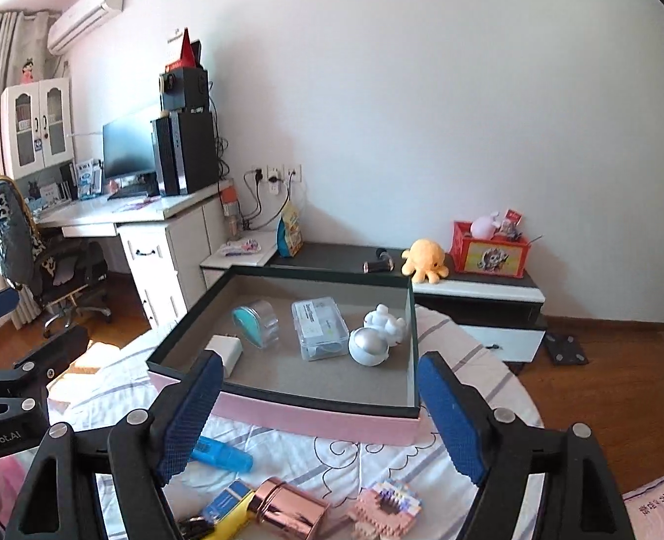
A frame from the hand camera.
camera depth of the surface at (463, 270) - 122.4cm
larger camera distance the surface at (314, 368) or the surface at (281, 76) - the surface at (281, 76)
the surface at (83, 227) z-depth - 110.2cm
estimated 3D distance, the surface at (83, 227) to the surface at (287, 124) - 112.3cm
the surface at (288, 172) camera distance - 140.4cm
